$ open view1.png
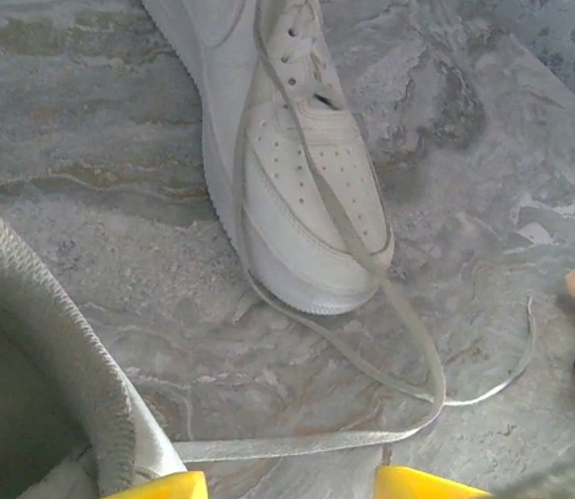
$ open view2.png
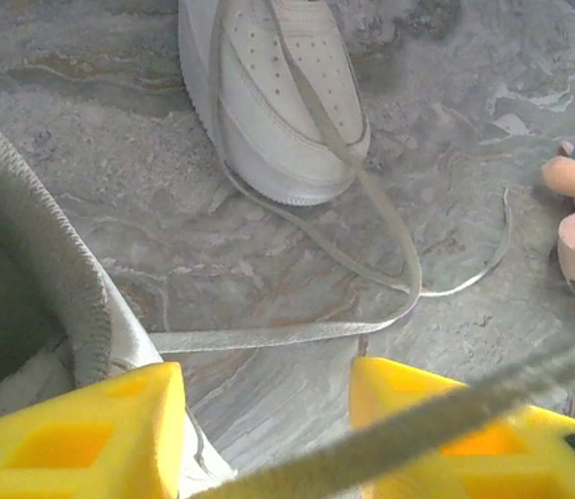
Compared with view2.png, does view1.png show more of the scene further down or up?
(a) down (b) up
(b) up
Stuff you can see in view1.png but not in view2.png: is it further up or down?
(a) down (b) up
(b) up
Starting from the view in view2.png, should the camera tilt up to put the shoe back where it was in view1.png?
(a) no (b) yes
(b) yes
